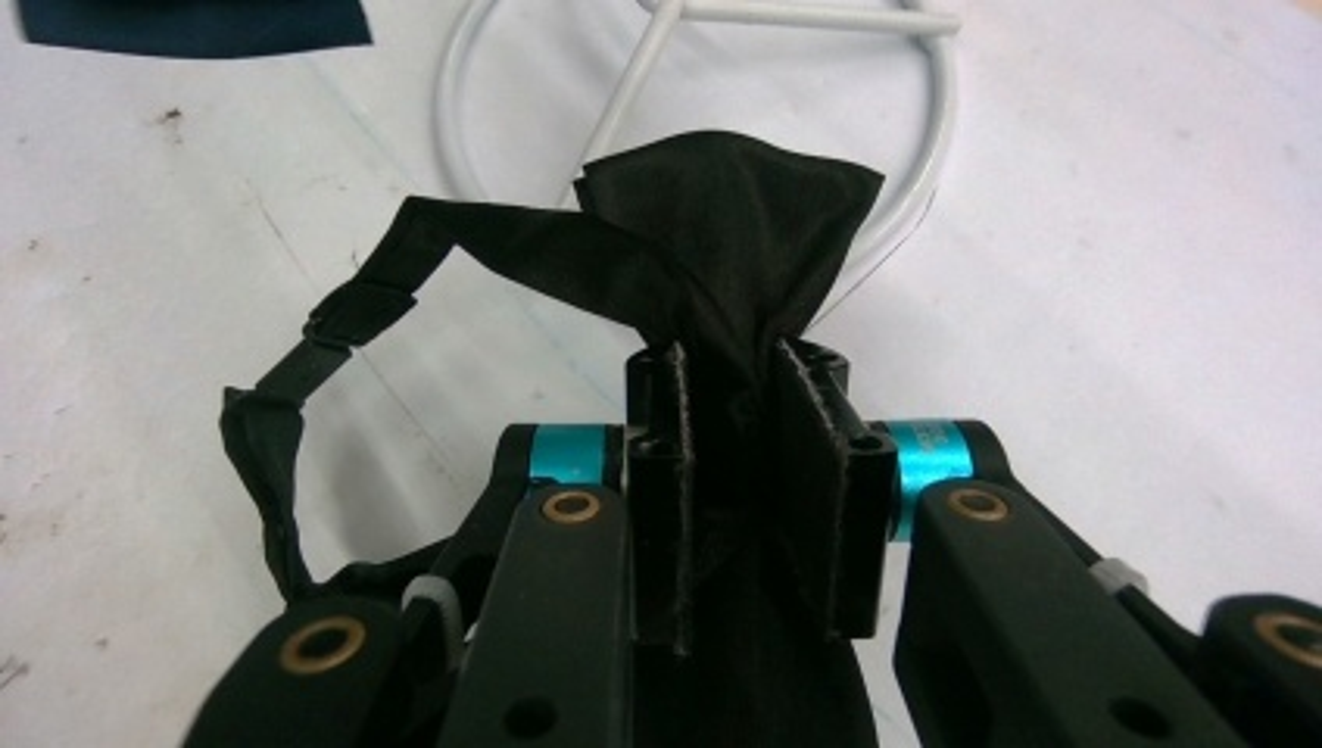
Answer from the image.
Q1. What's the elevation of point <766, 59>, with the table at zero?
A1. ~0.0 cm

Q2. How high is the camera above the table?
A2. ~15.0 cm

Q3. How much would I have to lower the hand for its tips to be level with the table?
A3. ~4.1 cm

